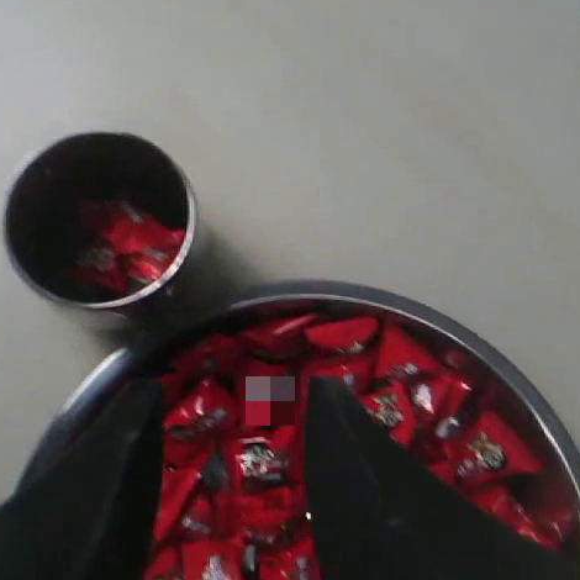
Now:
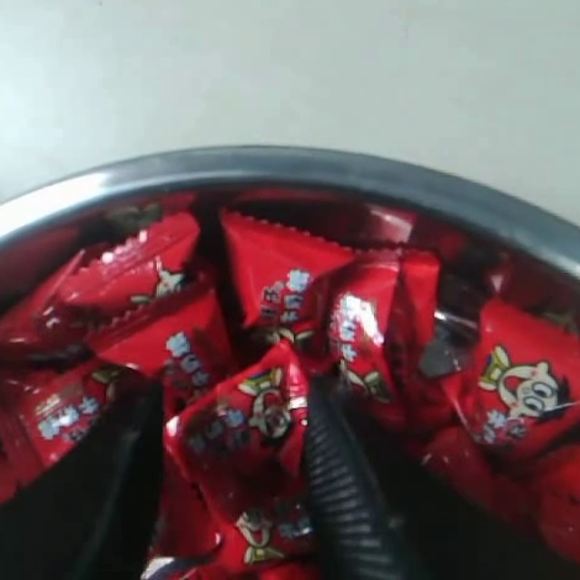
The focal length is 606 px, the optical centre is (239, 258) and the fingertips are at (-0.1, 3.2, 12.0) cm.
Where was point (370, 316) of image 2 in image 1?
[430, 396]
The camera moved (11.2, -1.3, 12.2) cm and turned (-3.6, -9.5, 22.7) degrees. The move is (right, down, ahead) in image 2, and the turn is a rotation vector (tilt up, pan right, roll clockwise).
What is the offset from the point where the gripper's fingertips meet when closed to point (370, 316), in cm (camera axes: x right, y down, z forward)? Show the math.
In image 1: (430, 396)
Lens distortion: small
Without the rotation = (430, 396) rotated by (3.6, 9.5, -22.7) degrees = (578, 256)
Disparity in x = 578 - 370 = 208 px
Pixels from centre = 578 - 239 = 339 px
Depth = (focal length × move right - pixels from centre × move ahead) / disparity = (606 × 11.2 - 339 × 12.2) / 208 = (6787.2 - 4135.8) / 208 = 2651.4 / 208 = 12.7 cm
Right of the camera = (x - centre x) × depth / focal length = (370 - 239) × 12.7 / 606 = 2.7 cm
Down from the camera = (y - centre y) × depth / focal length = (316 - 258) × 12.7 / 606 = 1.2 cm
Offset = (right, down, depth) - fingertips = (2.7, 1.2, 12.7) - (-0.1, 3.2, 12.0) = (2.8, -2.0, 0.7) cm
Between the fingers? maybe
